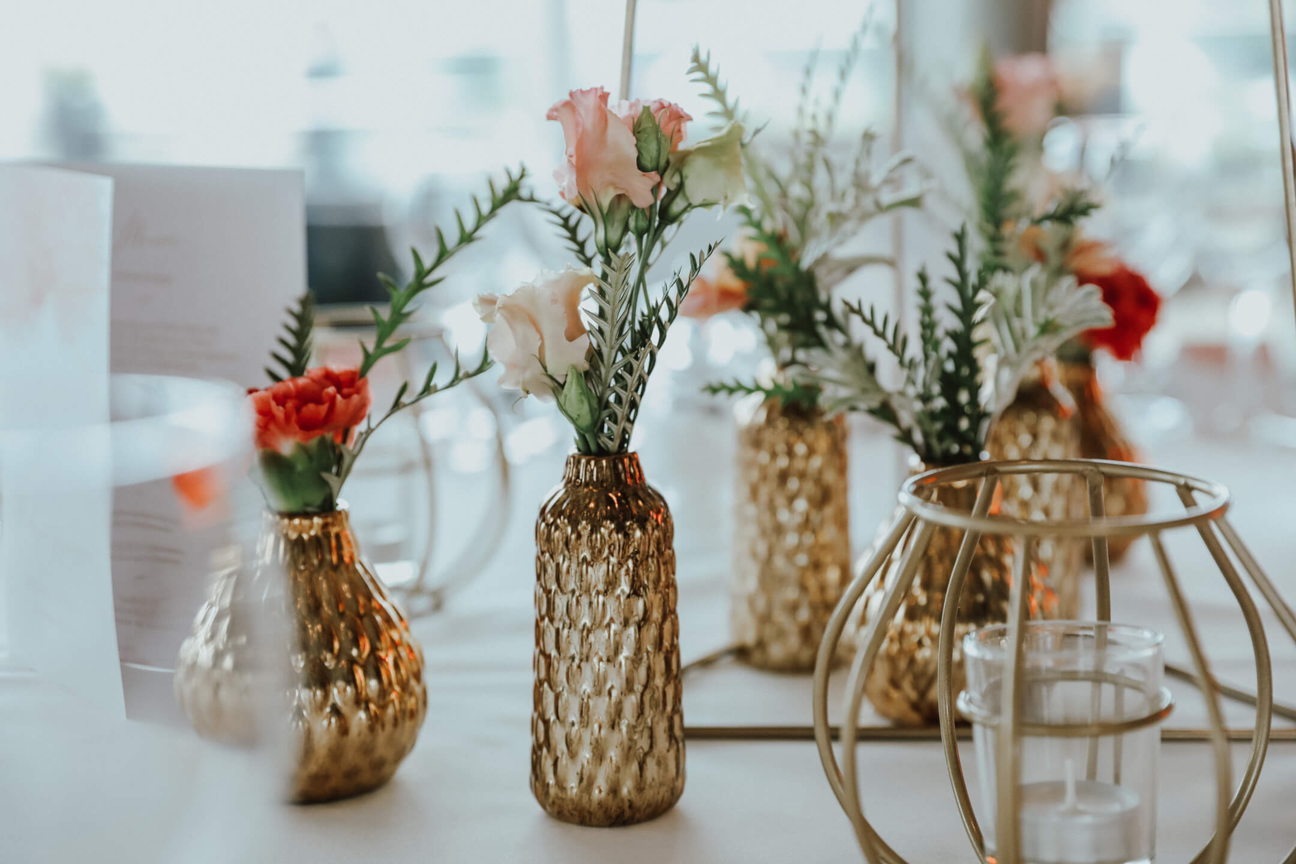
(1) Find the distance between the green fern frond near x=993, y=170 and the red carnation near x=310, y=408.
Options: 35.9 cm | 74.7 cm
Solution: 35.9 cm
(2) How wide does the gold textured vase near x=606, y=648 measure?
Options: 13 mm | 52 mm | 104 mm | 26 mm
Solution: 52 mm
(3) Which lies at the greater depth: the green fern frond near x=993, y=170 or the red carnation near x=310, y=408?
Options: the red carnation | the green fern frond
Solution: the green fern frond
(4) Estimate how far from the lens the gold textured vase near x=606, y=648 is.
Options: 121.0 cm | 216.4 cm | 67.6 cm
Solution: 67.6 cm
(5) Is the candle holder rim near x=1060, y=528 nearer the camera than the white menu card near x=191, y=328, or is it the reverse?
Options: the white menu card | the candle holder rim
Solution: the candle holder rim
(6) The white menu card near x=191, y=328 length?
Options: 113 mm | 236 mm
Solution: 236 mm
